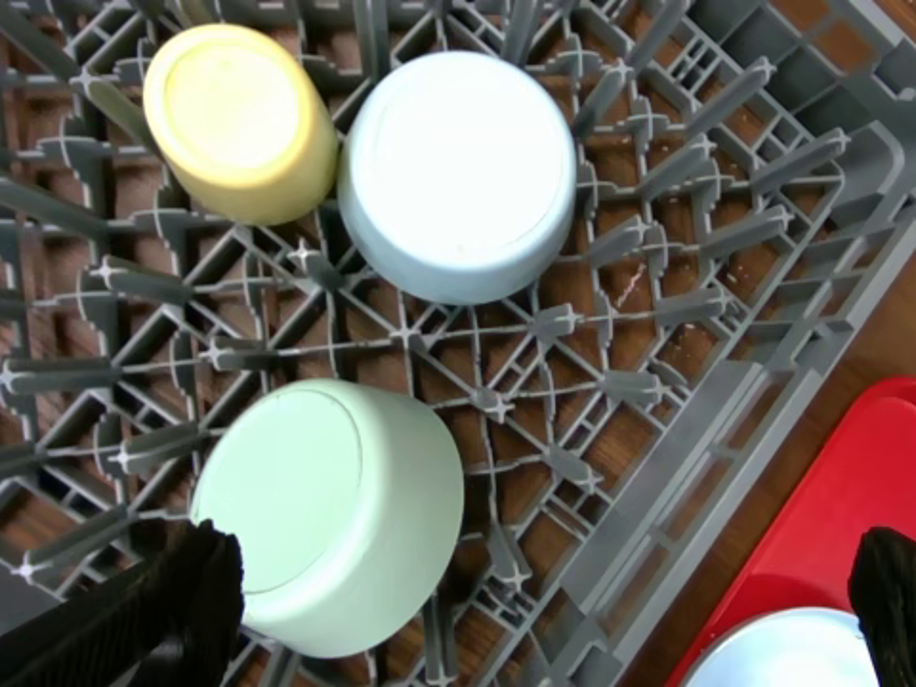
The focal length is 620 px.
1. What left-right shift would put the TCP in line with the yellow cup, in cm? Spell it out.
Left eleven centimetres.
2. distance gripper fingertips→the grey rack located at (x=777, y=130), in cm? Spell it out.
Thirty-seven centimetres.
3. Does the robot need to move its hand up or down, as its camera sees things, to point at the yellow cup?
Up.
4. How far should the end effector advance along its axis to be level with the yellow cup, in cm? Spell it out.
Sixteen centimetres.
